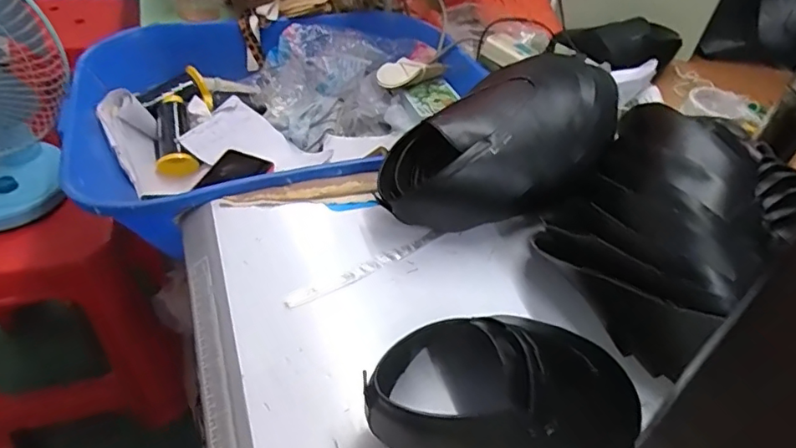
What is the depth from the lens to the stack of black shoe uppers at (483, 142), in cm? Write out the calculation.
Opposite edges: (402, 223), (612, 77)
True size across the line of sight ~ 28.8 cm
Apparent size = sqrt((612 - 402)**2 + (223 - 77)**2) = 256 px
Focal length ~ 550 px
Distance = focal length * true size / apparent size = 550 * 28.8 / 256 = 61.9 cm
